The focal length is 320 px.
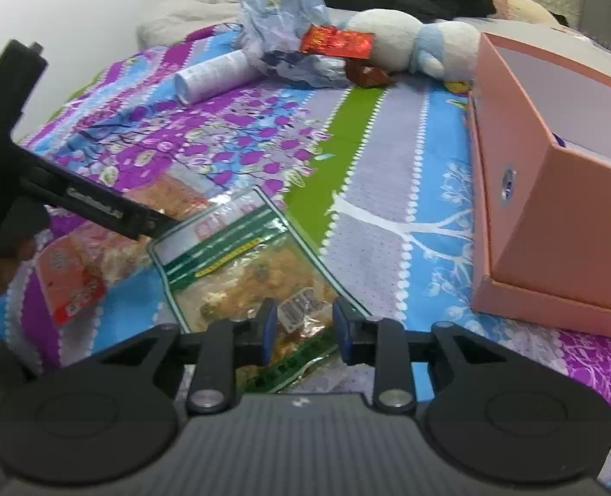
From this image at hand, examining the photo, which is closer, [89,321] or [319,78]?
[89,321]

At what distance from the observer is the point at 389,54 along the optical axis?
392 millimetres

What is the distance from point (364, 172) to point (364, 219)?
0.197 feet

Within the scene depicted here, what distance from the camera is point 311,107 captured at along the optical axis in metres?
0.382

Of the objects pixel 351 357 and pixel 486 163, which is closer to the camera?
pixel 351 357

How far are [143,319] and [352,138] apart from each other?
0.870 ft

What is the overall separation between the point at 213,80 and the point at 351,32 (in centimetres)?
21.6

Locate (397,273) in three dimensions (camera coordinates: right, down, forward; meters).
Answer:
(0.063, 0.018, 0.214)

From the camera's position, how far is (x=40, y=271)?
8.35 inches

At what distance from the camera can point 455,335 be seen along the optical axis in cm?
8.4

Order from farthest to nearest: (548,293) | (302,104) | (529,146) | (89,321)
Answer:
(302,104)
(89,321)
(548,293)
(529,146)

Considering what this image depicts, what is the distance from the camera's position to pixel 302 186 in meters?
0.271

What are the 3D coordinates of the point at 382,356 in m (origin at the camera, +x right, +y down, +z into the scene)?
(0.019, 0.028, 0.077)

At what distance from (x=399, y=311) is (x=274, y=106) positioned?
1.044 ft

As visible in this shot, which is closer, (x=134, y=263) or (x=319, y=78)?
(x=134, y=263)

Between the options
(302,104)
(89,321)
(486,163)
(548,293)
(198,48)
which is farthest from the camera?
(198,48)

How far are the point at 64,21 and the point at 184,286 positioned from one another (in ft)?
4.316

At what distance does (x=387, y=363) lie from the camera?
0.073m

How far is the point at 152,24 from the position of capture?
67.4 cm

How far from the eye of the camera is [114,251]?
0.230 metres

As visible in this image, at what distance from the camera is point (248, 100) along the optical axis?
0.406 meters

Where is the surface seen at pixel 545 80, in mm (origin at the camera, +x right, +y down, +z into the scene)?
(305, -205, 279)

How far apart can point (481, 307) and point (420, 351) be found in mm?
117
